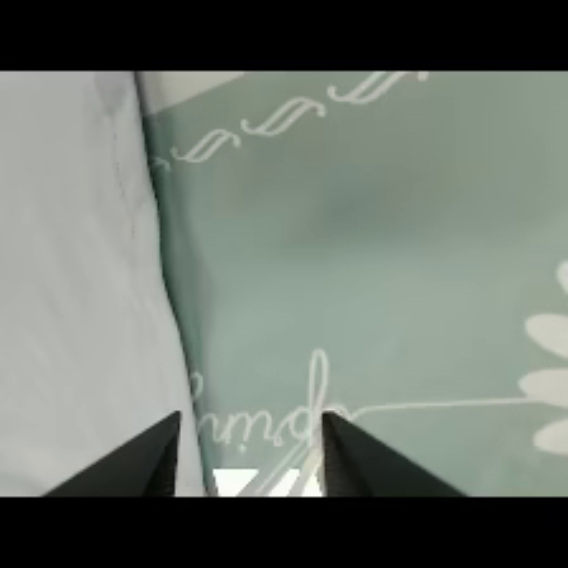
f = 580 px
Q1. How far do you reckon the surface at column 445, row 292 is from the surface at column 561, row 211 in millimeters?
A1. Around 45 millimetres.

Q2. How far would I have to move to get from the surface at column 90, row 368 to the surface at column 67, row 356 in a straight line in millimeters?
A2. Around 17 millimetres.

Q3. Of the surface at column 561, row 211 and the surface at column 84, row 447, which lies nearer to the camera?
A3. The surface at column 561, row 211.

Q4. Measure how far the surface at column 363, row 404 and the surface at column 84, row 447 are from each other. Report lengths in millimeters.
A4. Around 183 millimetres.

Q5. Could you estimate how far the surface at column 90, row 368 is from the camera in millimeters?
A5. Around 320 millimetres.

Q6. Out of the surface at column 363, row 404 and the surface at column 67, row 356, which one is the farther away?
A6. The surface at column 67, row 356.

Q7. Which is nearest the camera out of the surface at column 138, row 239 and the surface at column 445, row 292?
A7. The surface at column 445, row 292.

